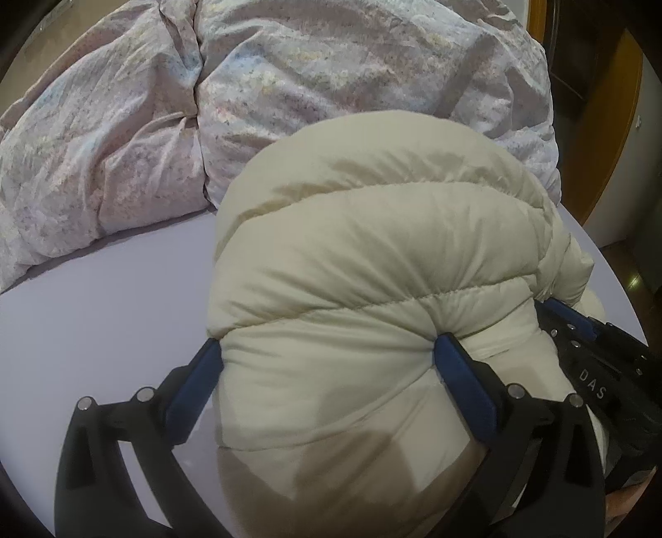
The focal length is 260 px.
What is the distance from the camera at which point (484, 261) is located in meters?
0.09

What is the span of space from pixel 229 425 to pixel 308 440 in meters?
0.04

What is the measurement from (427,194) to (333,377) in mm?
78

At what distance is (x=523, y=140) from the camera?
0.25 m

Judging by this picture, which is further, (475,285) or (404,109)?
(404,109)

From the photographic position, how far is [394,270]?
0.09 meters

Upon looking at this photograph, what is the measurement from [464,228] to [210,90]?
0.867ft

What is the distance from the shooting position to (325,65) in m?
0.19

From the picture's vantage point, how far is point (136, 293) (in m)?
0.16

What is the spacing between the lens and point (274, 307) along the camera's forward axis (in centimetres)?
9.0

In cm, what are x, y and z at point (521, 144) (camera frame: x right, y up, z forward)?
(27.1, 17.7, 25.0)

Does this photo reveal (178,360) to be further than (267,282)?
Yes

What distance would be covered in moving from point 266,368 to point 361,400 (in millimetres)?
37

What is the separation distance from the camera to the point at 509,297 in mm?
99

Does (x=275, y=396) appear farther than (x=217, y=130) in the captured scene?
No

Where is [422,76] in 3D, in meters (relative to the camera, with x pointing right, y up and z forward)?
(0.094, 0.195, 0.189)

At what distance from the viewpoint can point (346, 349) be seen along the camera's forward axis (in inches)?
3.42

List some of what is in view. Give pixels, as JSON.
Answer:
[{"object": "bed", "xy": [104, 315]}]
